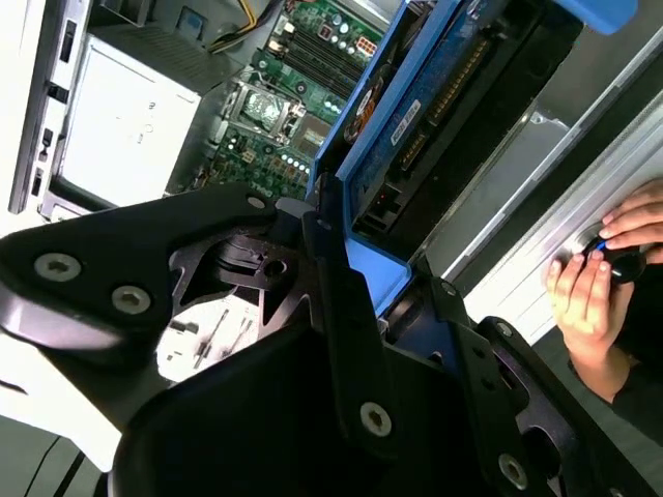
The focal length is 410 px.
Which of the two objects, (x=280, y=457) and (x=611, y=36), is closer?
(x=280, y=457)

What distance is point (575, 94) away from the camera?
334 mm

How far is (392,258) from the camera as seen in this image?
5.40 inches

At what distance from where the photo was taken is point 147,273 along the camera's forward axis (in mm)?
73

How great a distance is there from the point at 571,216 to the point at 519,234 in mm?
240

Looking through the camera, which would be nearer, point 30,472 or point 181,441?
point 181,441

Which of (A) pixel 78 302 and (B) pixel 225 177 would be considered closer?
(A) pixel 78 302

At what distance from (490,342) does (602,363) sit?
23.80 inches

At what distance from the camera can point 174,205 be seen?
3.64 inches

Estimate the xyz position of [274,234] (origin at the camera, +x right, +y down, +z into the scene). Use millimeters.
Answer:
(-15, -3, 111)

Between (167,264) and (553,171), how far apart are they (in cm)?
29.2

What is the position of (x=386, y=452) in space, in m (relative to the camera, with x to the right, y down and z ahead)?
(0.009, 0.032, 0.062)

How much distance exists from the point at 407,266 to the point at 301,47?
323 mm

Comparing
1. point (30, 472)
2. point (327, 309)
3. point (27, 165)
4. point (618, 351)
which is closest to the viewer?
point (327, 309)

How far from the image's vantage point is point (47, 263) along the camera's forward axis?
65 mm

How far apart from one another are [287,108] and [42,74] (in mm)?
211

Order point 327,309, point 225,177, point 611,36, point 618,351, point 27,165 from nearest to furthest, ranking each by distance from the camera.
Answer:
point 327,309, point 27,165, point 611,36, point 225,177, point 618,351

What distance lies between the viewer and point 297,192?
47.1 cm

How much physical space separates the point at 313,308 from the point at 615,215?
52.0cm

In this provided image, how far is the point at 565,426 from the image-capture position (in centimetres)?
9.6

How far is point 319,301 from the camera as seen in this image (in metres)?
0.087

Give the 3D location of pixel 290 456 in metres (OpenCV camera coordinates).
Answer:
(-0.006, 0.031, 0.061)

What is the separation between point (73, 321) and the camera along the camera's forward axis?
0.200 feet
